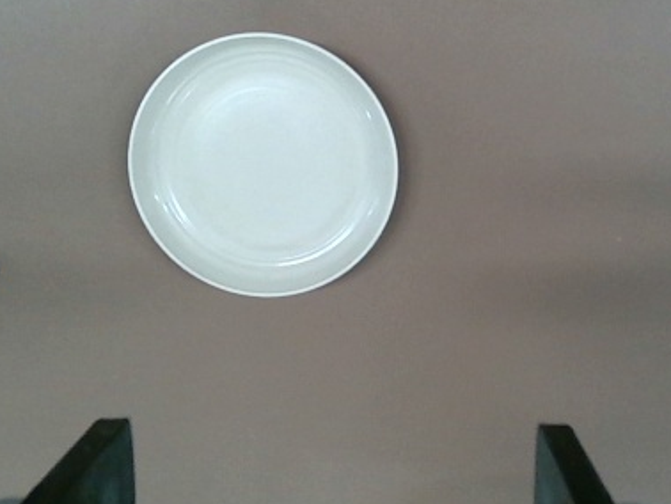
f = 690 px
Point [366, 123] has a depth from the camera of 19.8 inches.
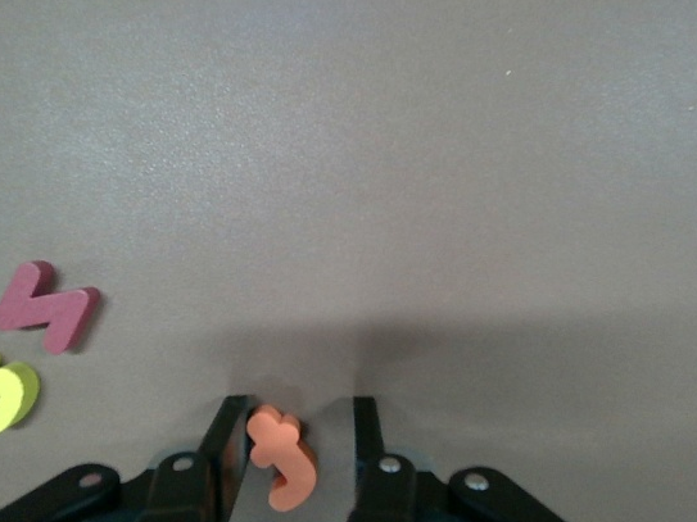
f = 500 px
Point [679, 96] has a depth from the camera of 6.4 inches.
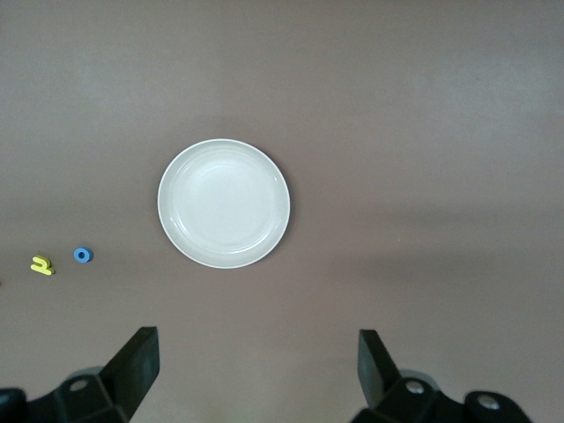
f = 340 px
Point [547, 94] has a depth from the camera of 19.7 inches.
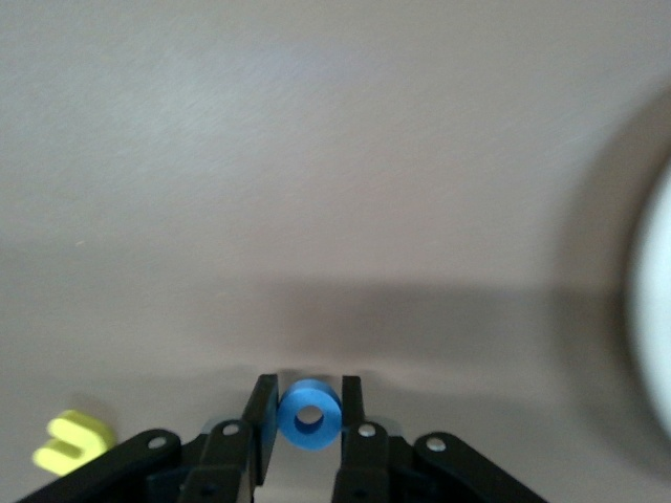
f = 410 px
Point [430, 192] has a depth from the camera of 6.6 inches.
